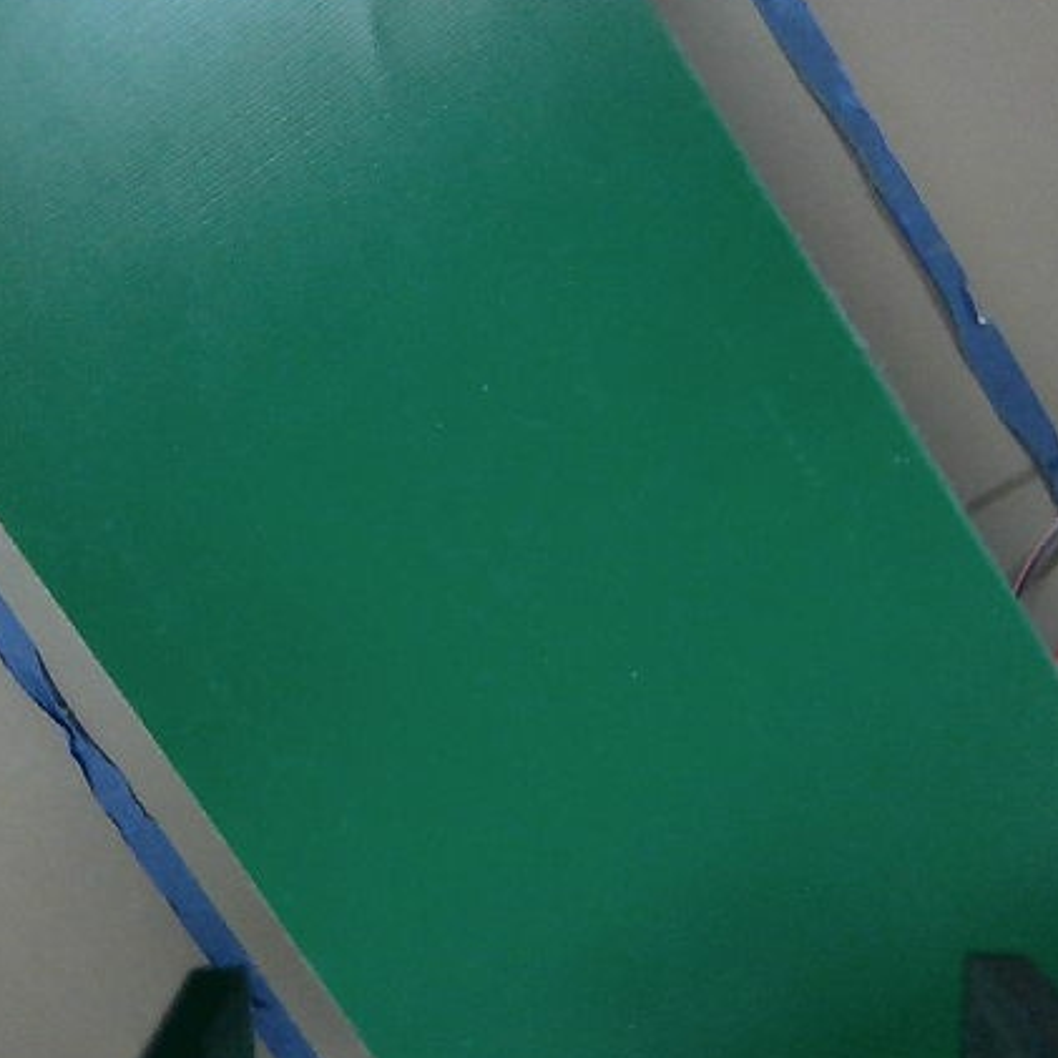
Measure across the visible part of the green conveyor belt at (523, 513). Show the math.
Real size ~ 14.4 cm
Edges: (174, 759), (828, 300)
Apparent size = sqrt((828 - 174)**2 + (759 - 300)**2) = 799 px
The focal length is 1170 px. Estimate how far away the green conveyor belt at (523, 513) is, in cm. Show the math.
Depth = focal length * real size / apparent size = 1170 * 14.4 / 799 = 21.1 cm
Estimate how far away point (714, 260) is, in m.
0.20
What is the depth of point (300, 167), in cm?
20.4
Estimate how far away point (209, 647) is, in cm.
21.5
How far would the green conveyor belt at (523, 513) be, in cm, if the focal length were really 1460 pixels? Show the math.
Depth = focal length * real size / apparent size = 1460 * 14.4 / 799 = 26.3 cm
